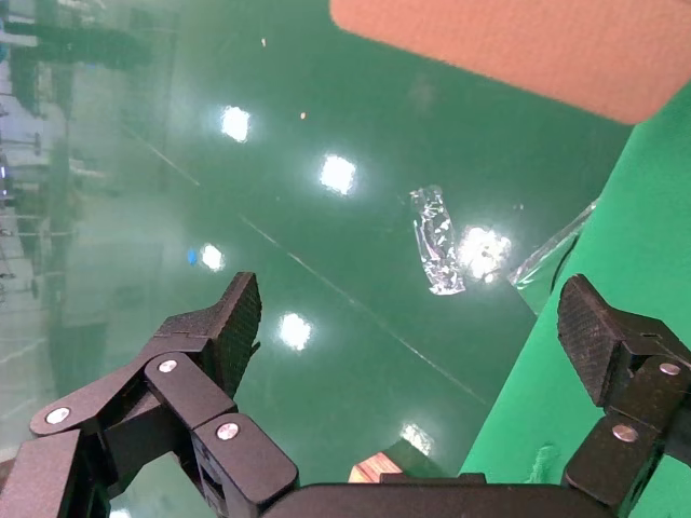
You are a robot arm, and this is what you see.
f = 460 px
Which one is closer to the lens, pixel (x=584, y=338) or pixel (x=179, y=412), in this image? Pixel (x=179, y=412).
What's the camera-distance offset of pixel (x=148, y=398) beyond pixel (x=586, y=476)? 3cm.
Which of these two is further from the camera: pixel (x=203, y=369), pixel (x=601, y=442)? Pixel (x=203, y=369).
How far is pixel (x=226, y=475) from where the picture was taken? 8cm.
